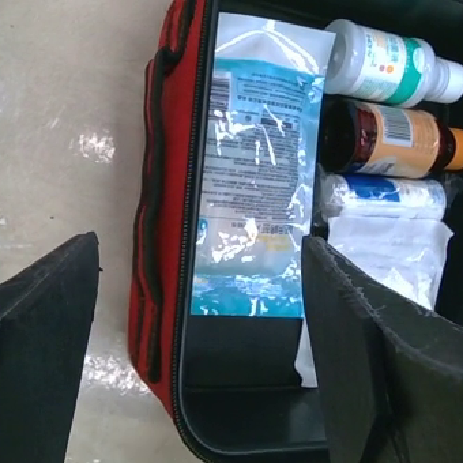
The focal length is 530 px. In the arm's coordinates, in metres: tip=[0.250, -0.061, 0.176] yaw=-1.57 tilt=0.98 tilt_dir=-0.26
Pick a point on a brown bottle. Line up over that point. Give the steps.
Brown bottle: pixel (375, 139)
Spot straight below the gripper: (103, 224)
Error right in the picture ≈ 0.147 m
Error up in the picture ≈ 0.049 m
Picture right, in the arm's axes = (cos(yaw), sin(yaw)) = (cos(-1.57), sin(-1.57)) = (0.001, -1.000)
Picture up, in the arm's axes = (-sin(yaw), cos(yaw)) = (1.000, 0.001)
Move = error right × picture right + error up × picture up = 0.147 × (0.001, -1.000) + 0.049 × (1.000, 0.001) = (0.049, -0.147) m
Target = tip + move = (0.250, -0.061) + (0.049, -0.147) = (0.299, -0.208) m
Length of the move = √(0.049² + (-0.147)²) = 0.155 m
Lined up before moving (within 0.02 m)? 0.155 ≥ 0.02, so no
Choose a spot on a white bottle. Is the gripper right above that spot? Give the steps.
White bottle: pixel (377, 67)
Spot straight below the gripper: (103, 224)
Error right in the picture ≈ 0.150 m
Error up in the picture ≈ 0.093 m
Picture right, in the arm's axes = (cos(yaw), sin(yaw)) = (cos(-1.57), sin(-1.57)) = (0.001, -1.000)
Picture up, in the arm's axes = (-sin(yaw), cos(yaw)) = (1.000, 0.001)
Move = error right × picture right + error up × picture up = 0.150 × (0.001, -1.000) + 0.093 × (1.000, 0.001) = (0.093, -0.150) m
Target = tip + move = (0.250, -0.061) + (0.093, -0.150) = (0.343, -0.211) m
Length of the move = √(0.093² + (-0.150)²) = 0.176 m
Lined up (within 0.02 m)? 0.176 ≥ 0.02, so no
